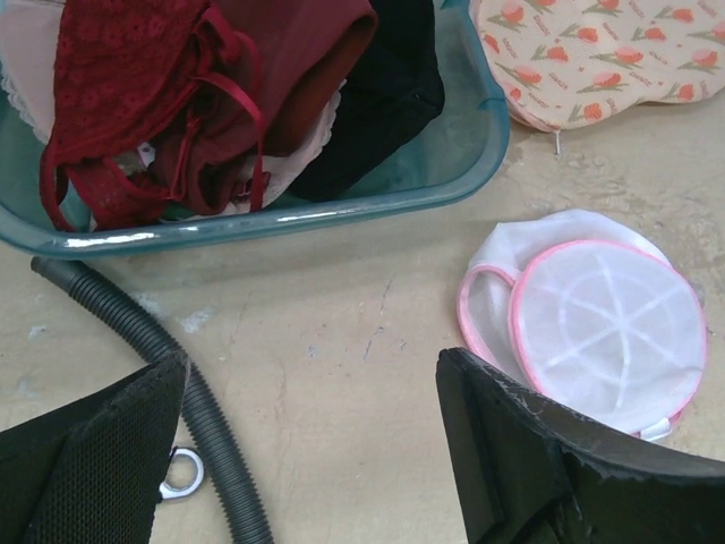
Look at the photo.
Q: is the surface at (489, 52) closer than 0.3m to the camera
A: No.
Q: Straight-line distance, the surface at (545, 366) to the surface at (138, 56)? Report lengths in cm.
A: 35.1cm.
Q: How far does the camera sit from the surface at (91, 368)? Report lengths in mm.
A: 325mm.
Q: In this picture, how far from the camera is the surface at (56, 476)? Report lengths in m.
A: 0.074m.
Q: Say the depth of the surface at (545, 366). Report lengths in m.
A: 0.355m.
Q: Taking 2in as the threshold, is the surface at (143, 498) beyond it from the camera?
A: Yes.
